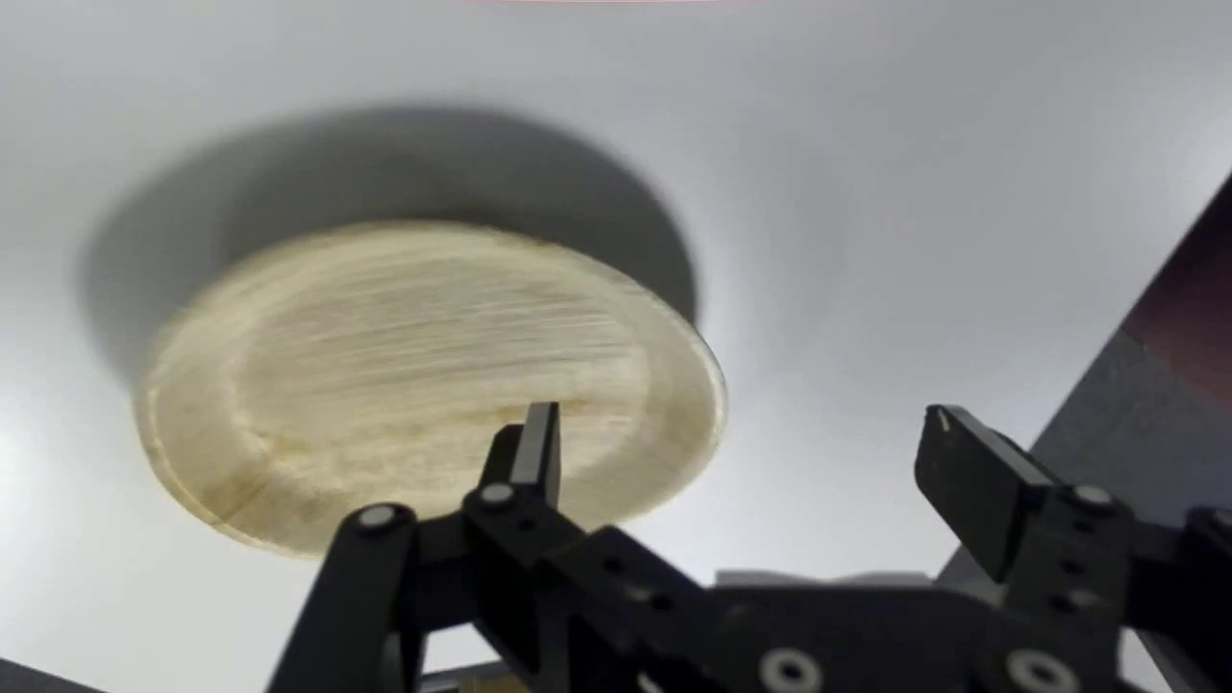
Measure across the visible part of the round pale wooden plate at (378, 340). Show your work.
Actual size ≈ 22.9 cm
Edges: (137, 410), (709, 352)
Size in pixels = √((709 - 137)² + (410 - 352)²) = 575 px
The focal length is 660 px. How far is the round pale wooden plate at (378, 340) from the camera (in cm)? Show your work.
Distance = focal length × actual size / size in pixels = 660 × 22.9 / 575 = 26.3 cm
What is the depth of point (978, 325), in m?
0.339
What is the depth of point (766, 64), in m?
0.215
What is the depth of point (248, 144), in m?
0.209
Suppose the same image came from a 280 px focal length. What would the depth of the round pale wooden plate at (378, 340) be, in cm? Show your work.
Distance = focal length × actual size / size in pixels = 280 × 22.9 / 575 = 11.2 cm
